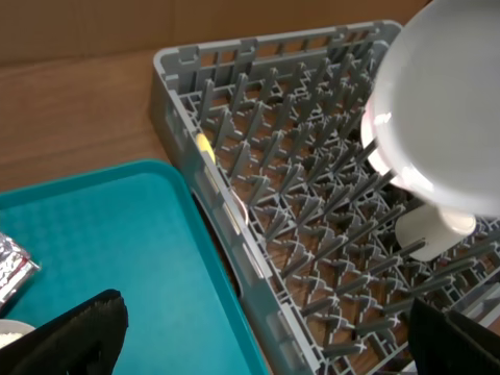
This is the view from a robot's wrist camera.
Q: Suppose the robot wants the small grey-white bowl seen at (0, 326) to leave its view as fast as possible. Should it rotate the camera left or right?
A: right
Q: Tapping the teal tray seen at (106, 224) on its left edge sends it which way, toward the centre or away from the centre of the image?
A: toward the centre
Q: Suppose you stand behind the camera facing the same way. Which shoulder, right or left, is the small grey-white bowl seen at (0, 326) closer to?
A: left
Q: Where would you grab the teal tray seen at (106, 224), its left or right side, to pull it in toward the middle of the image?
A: right
